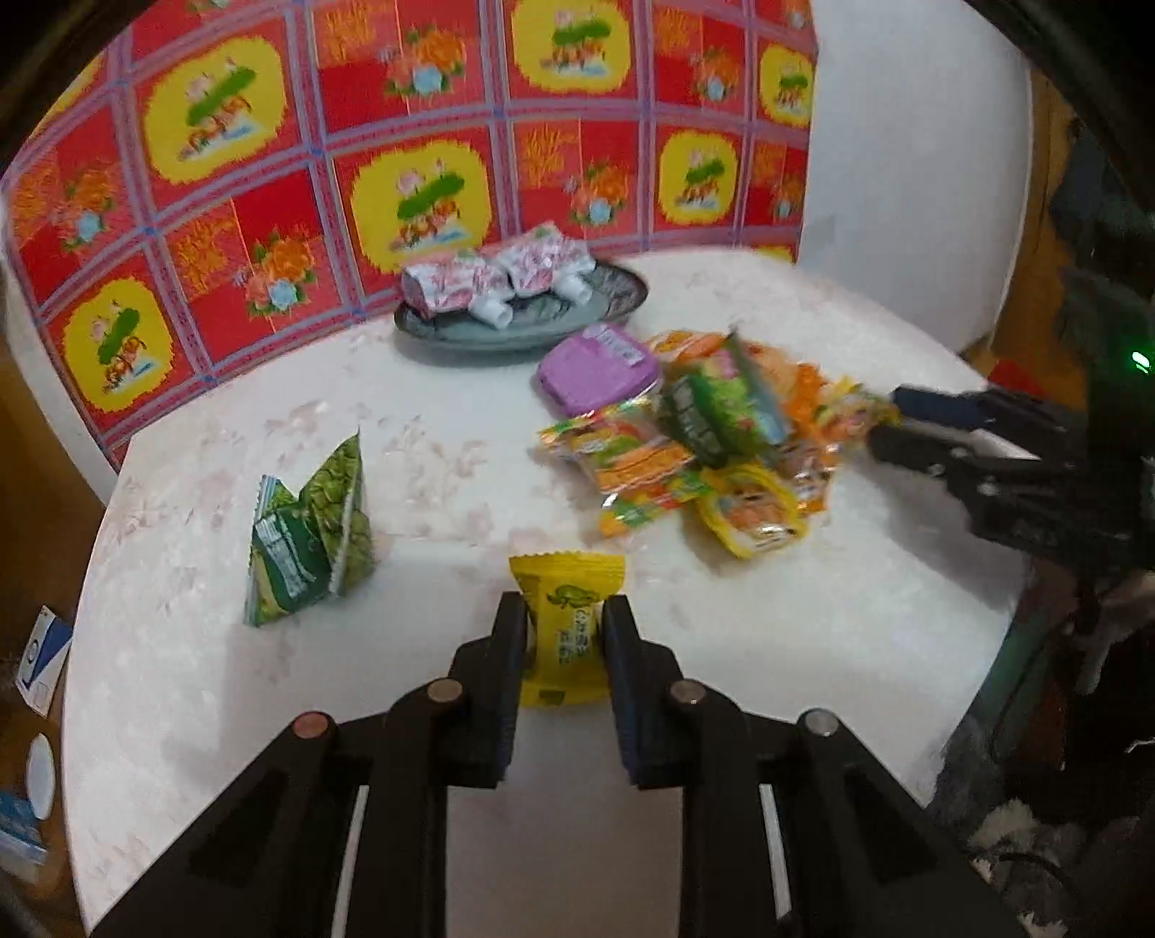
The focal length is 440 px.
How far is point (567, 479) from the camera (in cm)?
17.8
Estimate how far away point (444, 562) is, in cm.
15.2
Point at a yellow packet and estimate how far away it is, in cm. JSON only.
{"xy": [563, 587], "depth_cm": 11.3}
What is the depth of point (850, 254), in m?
0.56
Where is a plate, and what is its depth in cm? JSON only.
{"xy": [543, 320], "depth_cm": 27.4}
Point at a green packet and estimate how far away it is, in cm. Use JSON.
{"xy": [310, 548], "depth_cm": 12.6}
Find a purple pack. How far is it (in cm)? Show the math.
Location: (599, 366)
Edge pixels: (549, 395), (640, 345)
Span in the image = √((640 - 549)² + (395 - 345)²) = 104 px
Physical span ≈ 4.9 cm
Distance = focal length · physical span / span in the image = 440 · 4.9 / 104 = 20.7 cm
